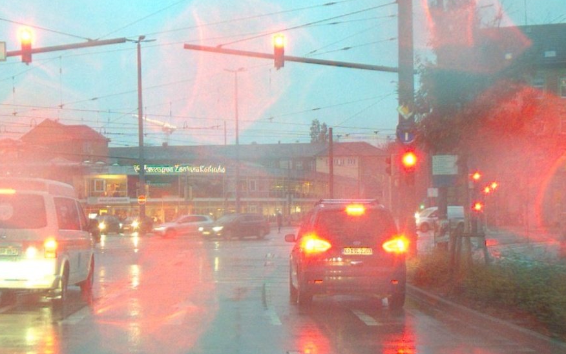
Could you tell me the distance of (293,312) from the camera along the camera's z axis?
1740cm

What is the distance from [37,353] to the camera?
1711 centimetres

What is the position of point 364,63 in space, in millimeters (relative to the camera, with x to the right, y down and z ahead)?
(2220, -2995, 29290)

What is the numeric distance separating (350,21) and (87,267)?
12079mm

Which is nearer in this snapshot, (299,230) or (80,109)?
(299,230)

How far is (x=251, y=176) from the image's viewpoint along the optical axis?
17690mm

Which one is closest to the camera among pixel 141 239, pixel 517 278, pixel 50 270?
pixel 517 278

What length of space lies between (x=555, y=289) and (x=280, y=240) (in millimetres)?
4888

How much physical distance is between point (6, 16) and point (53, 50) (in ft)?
4.99

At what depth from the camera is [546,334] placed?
1314 centimetres

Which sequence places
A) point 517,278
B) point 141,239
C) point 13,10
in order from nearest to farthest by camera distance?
1. point 517,278
2. point 13,10
3. point 141,239

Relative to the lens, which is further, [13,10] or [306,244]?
[13,10]

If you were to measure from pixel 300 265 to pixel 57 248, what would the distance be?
414cm

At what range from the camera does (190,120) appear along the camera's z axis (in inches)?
3011

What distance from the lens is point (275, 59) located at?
95.4ft

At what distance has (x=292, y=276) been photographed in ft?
57.7

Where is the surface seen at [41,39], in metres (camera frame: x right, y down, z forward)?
(-6.55, -3.54, 27.94)

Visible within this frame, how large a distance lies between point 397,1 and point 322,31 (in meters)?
2.20

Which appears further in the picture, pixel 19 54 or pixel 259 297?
pixel 19 54

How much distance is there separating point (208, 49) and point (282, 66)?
2087 mm

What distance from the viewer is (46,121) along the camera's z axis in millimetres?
28197

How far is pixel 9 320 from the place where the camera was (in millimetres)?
17113

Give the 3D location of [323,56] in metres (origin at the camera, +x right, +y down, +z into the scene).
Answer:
(1.09, -3.16, 29.17)
